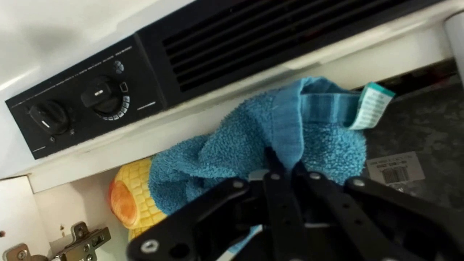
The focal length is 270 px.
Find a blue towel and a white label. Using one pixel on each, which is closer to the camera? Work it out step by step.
Blue towel: pixel (294, 120), depth ≈ 14.7 cm
White label: pixel (395, 169), depth ≈ 29.4 cm
Comparison: 14.7 < 29.4
Closer: blue towel
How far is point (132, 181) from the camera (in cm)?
26.9
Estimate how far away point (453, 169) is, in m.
0.272
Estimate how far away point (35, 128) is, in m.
0.208
